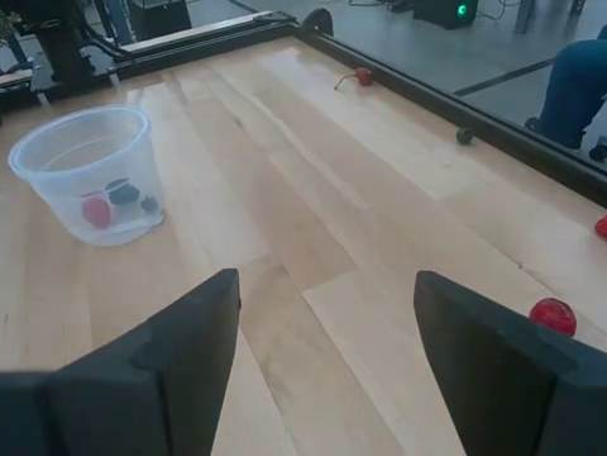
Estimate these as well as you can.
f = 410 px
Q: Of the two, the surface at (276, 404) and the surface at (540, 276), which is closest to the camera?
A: surface at (276, 404)
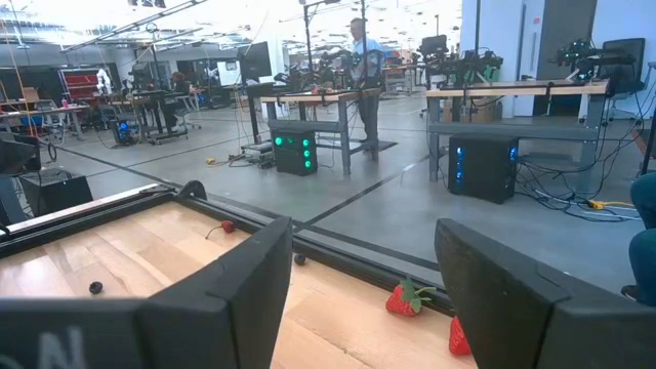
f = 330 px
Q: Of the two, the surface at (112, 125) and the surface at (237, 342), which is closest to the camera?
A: surface at (237, 342)
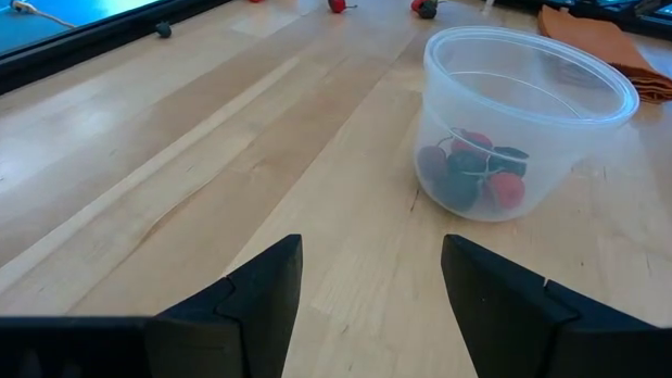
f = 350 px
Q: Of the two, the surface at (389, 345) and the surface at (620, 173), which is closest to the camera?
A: surface at (389, 345)
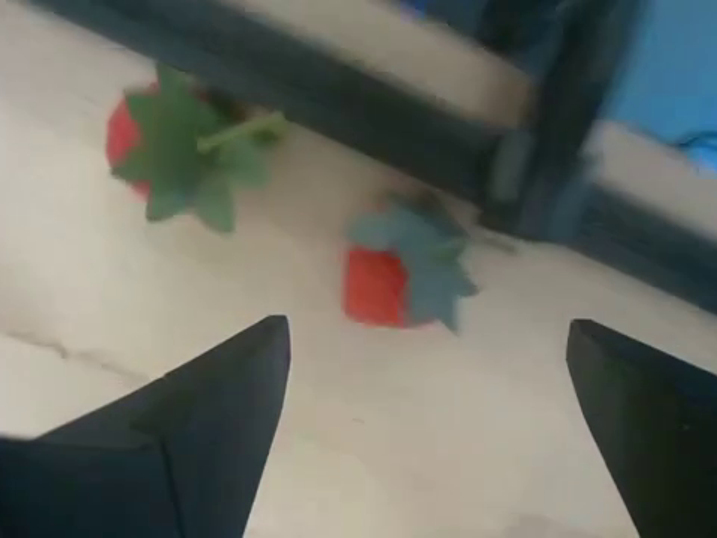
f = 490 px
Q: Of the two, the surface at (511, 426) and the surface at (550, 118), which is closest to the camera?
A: surface at (550, 118)
